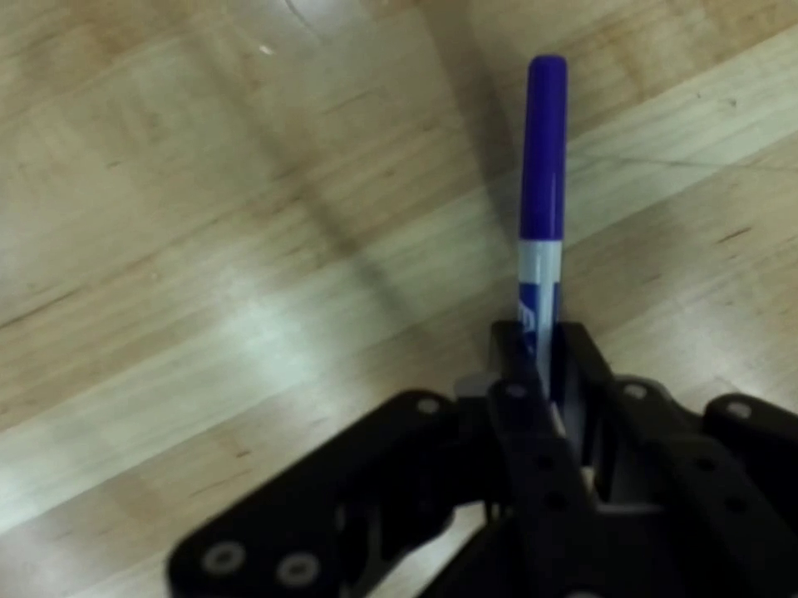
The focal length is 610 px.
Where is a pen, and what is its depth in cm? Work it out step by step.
Pixel: (549, 71)
Opposite edges: (520, 226), (562, 227)
Size in the image = sqrt((562 - 520)^2 + (227 - 226)^2) = 42 px
Real size: about 1.1 cm
Depth = focal length * real size / size in the image = 610 * 1.1 / 42 = 16.0 cm
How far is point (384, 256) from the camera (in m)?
0.170
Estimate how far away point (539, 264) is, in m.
0.157
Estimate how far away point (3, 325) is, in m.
0.172
